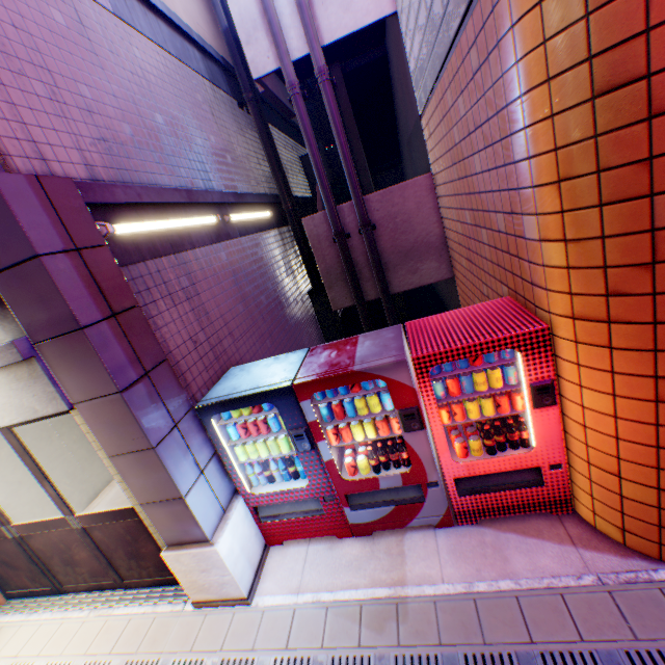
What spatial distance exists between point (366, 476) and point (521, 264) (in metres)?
2.57

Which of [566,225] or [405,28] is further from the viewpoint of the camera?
[405,28]

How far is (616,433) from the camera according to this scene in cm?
253

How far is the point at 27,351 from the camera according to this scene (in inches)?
105

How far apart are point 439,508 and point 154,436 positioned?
2.90 meters

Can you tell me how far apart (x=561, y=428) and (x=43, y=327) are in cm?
451

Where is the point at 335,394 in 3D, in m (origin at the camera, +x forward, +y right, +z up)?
(3.34, 0.03, -0.62)

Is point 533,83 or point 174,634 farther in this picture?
point 174,634

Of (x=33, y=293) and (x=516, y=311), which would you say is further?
(x=516, y=311)

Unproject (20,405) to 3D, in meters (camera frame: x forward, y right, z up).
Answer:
(2.95, -2.77, -0.65)

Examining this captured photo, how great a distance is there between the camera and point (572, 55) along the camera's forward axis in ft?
6.01

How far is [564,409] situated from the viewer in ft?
9.50

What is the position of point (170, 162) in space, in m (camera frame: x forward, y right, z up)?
(4.50, -2.19, 2.30)

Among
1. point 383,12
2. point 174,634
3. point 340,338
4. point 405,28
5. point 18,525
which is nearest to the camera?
point 174,634

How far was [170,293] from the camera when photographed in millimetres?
3836

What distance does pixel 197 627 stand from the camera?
347 centimetres

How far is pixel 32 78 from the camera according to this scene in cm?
285

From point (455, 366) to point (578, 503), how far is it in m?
1.78

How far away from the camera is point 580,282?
7.52 ft

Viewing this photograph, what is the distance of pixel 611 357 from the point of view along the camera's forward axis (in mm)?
2330

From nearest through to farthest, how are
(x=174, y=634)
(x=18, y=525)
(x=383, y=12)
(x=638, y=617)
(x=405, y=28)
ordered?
(x=638, y=617), (x=174, y=634), (x=18, y=525), (x=405, y=28), (x=383, y=12)

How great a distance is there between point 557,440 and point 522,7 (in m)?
3.21

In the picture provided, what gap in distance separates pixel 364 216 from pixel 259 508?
16.7 ft
